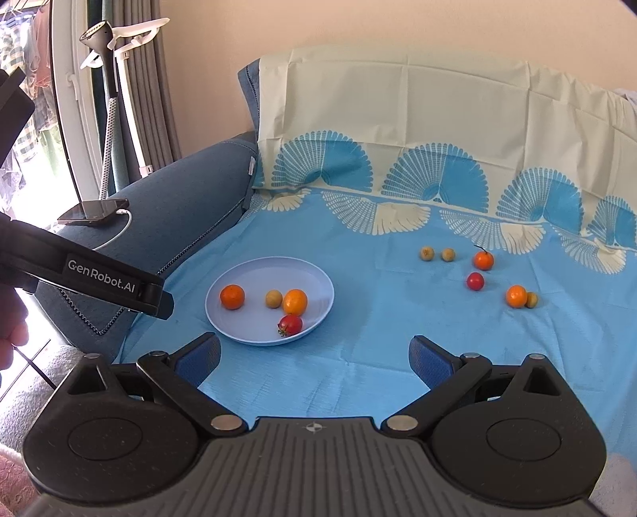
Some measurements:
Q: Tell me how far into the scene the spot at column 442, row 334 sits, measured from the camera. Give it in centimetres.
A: 38.2 cm
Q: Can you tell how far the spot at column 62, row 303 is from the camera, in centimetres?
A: 28.7 cm
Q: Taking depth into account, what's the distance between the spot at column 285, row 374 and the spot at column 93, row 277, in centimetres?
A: 27.3 cm
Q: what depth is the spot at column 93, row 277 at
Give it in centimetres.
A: 11.6 cm
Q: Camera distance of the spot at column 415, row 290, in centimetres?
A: 46.2 cm
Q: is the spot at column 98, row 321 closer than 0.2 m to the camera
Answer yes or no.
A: no
